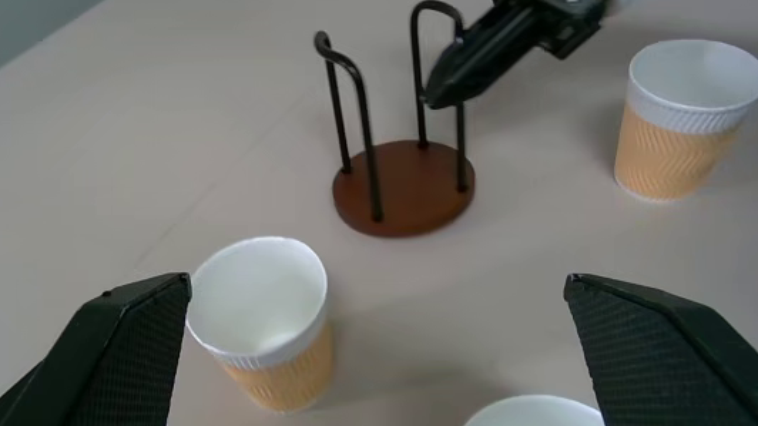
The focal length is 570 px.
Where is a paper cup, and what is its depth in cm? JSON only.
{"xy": [257, 309], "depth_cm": 32.3}
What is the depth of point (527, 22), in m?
0.31
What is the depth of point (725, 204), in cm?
36.2
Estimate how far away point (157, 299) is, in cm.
8.7
